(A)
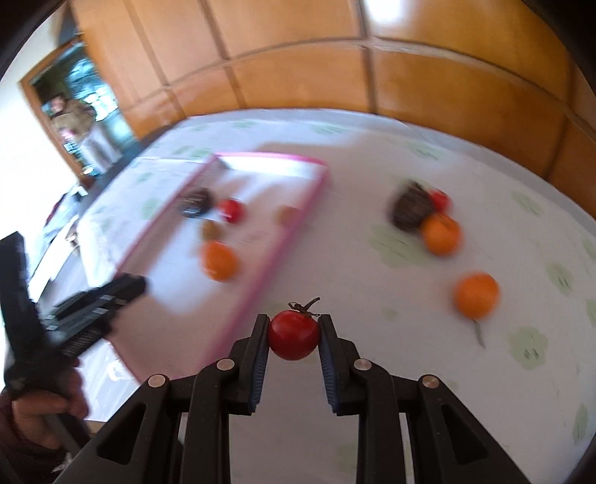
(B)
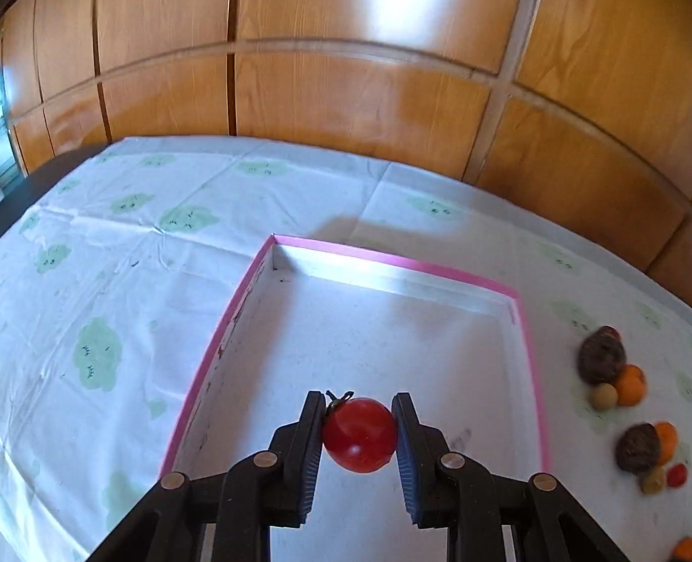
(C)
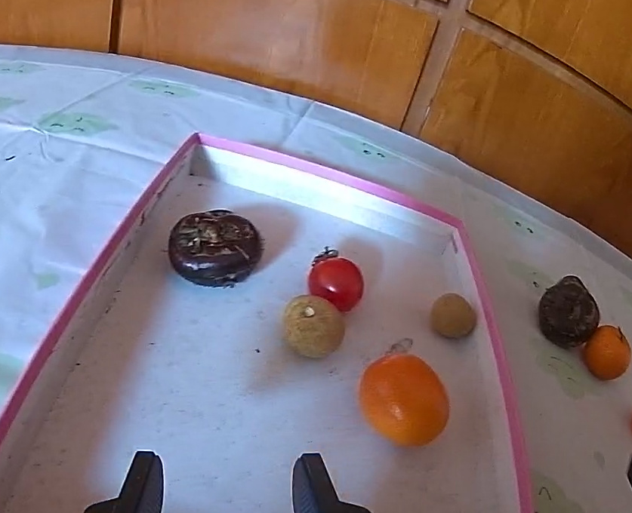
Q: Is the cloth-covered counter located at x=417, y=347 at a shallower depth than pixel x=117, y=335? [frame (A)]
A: Yes
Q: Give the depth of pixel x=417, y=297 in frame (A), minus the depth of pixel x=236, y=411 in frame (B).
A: 2.7 cm
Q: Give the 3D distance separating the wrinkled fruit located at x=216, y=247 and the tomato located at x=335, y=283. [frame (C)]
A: 5.9 cm
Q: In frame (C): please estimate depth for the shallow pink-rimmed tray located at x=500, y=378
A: 20.6 cm
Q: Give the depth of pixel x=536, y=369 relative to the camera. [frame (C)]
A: 27.4 cm
